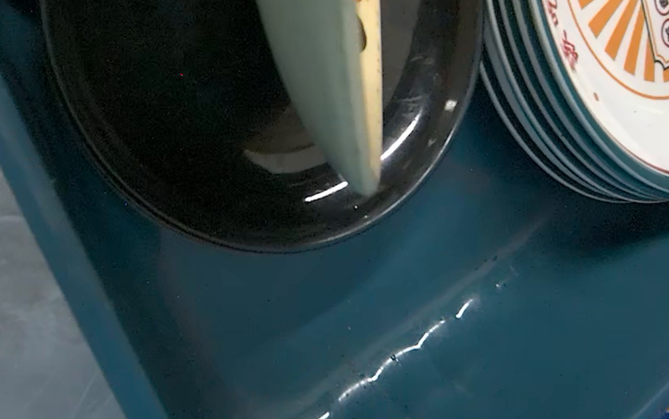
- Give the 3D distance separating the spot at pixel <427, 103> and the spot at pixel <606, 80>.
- 8.7 centimeters
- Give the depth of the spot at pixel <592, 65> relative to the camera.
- 22.2 centimeters
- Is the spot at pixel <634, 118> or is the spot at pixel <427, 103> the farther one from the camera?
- the spot at pixel <634, 118>
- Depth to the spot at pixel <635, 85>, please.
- 23.7 centimeters
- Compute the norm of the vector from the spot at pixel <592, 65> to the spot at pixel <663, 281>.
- 8.3 centimeters
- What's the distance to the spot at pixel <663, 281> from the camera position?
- 24.1 centimeters
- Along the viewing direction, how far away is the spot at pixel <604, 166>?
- 22.3 centimeters
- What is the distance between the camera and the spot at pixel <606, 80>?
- 22.7 centimeters
